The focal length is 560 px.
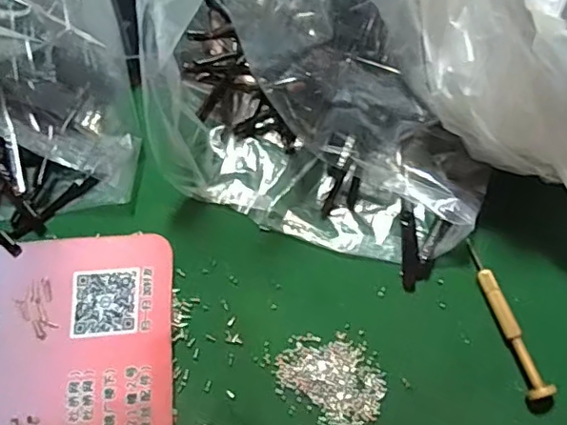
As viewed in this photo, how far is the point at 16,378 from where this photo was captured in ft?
1.023

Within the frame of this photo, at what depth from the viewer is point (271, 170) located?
0.356 metres

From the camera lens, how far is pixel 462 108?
294mm

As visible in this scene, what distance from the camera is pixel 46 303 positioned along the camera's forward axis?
1.072 feet

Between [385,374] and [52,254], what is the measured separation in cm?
20.7

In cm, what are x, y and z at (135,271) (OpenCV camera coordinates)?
(-8.7, 3.5, 33.2)

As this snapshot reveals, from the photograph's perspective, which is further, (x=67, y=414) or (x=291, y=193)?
(x=291, y=193)

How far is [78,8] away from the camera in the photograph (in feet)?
1.209

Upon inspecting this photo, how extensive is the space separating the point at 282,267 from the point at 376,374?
0.266 ft

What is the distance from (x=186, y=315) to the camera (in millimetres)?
327

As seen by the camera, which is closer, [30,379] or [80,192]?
[30,379]

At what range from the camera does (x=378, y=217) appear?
0.345 meters

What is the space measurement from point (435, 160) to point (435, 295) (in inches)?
3.17

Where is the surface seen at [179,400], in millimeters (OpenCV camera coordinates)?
(-57, 104, 311)

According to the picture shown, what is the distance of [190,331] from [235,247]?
0.056 metres

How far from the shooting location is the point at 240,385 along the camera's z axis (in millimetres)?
315

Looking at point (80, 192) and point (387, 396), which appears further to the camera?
point (80, 192)

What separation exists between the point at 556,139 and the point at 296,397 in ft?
0.639

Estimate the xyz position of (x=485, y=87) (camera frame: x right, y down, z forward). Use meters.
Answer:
(0.103, -0.064, 0.287)

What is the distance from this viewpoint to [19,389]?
0.310 m
